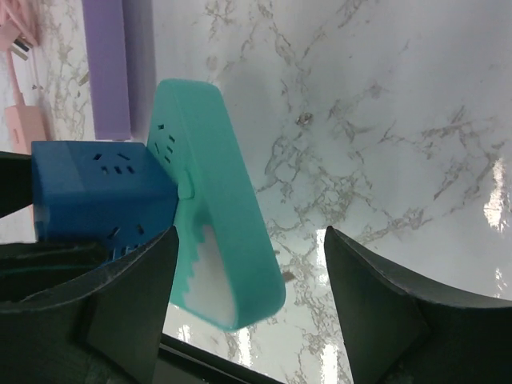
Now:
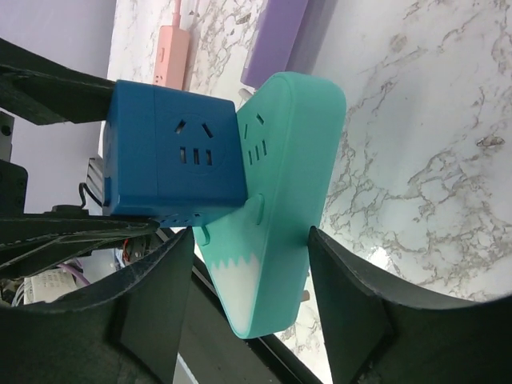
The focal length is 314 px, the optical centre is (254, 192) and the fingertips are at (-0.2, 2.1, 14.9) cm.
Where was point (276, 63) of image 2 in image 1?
[119, 111]
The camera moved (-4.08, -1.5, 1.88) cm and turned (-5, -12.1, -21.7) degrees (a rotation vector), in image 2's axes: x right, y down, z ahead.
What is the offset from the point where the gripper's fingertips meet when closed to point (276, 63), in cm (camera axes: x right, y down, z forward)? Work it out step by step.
Match in image 1: (119, 111)
Lens distortion: small
Corrected for the turn = (119, 111) rotated by (5, 12.1, 21.7) degrees = (230, 55)
Parallax in x = 230 - 276 = -46 px
Pixels from centre = 230 - 254 = -24 px
Depth = (focal length * move right - pixels from centre * move ahead) / parallax = (314 * (-4.08) - (-24) * 1.88) / (-46) = (-1281.12 - (-45.12)) / (-46) = -1236 / (-46) = 26.9 cm
Right of the camera = (x - centre x) * depth / focal length = (276 - 254) * 26.9 / 314 = 1.9 cm
Down from the camera = (y - centre y) * depth / focal length = (63 - 192) * 26.9 / 314 = -11.1 cm
From the fingertips = (right, down, depth) - fingertips = (1.9, -11.1, 26.9) - (-0.2, 2.1, 14.9) = (2.1, -13.2, 12.0) cm
Between the fingers? no
